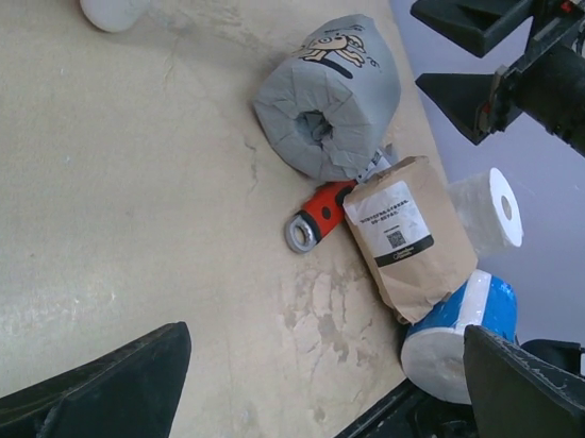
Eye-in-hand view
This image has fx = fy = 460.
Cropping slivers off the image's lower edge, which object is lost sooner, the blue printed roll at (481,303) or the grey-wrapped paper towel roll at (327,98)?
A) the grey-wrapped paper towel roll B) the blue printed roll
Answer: B
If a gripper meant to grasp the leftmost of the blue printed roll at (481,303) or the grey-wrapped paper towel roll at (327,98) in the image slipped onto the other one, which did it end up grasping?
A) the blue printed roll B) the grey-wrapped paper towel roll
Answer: A
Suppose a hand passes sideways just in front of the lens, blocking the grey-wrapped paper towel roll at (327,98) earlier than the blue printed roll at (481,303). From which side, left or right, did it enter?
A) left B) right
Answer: A
